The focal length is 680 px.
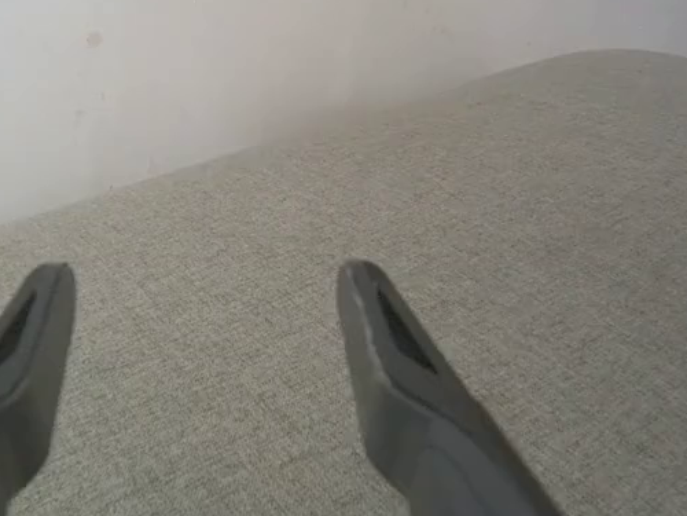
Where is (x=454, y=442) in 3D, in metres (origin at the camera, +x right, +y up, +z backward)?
(0.011, -0.019, -0.076)

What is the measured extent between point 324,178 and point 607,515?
19.2cm

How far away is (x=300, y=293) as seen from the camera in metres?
0.26

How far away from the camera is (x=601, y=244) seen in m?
0.29

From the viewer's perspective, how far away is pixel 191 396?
211 millimetres

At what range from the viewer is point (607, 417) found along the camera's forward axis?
0.709 ft

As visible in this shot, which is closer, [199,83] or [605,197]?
[605,197]

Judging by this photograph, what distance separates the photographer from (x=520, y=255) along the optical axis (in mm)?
283

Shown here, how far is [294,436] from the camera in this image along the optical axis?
0.662 feet

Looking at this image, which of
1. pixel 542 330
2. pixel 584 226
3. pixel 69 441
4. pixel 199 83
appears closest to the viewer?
pixel 69 441

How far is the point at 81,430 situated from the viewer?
0.20 metres

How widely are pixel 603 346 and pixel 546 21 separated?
0.52 meters

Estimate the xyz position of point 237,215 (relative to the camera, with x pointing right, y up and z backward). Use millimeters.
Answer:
(-48, 18, -305)

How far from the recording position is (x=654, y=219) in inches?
12.21

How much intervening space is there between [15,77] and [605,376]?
354mm

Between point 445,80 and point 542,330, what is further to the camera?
point 445,80

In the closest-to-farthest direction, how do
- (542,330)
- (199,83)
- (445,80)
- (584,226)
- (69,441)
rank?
(69,441)
(542,330)
(584,226)
(199,83)
(445,80)

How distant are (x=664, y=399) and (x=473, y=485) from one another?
173 millimetres

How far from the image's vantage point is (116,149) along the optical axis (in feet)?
1.50

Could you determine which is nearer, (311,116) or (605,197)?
(605,197)

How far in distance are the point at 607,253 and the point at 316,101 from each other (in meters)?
0.32

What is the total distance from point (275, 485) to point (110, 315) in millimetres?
94

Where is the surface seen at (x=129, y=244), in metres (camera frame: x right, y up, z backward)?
(-0.092, 0.005, -0.285)
